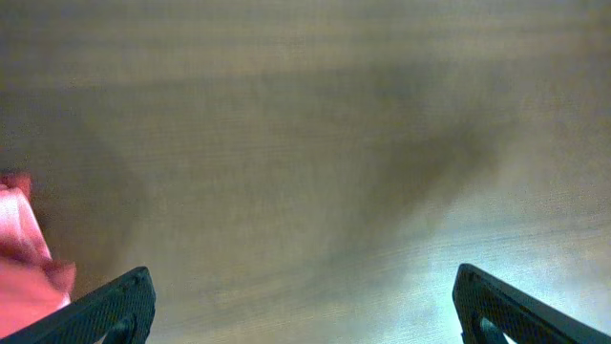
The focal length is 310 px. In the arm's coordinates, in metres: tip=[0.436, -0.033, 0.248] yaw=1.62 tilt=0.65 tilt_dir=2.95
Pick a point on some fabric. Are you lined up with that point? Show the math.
Fabric: pixel (36, 277)
Where the gripper would land if lowered straight down: (264, 241)
Error right in the image ≈ -0.170 m
Error up in the image ≈ -0.023 m
Image right, in the arm's axes = (cos(yaw), sin(yaw)) = (cos(1.62), sin(1.62)) = (-0.049, 0.999)
Image up, in the arm's axes = (-sin(yaw), cos(yaw)) = (-0.999, -0.049)
Move = error right · image right + error up · image up = -0.170 · (-0.049, 0.999) + (-0.023) · (-0.999, -0.049) = (0.031, -0.169) m
New position = tip + move = (0.436, -0.033) + (0.031, -0.169) = (0.467, -0.202) m
Distance to move = √(0.031² + (-0.169)²) = 0.172 m
Lined up (within 0.02 m)? 0.172 ≥ 0.02, so no
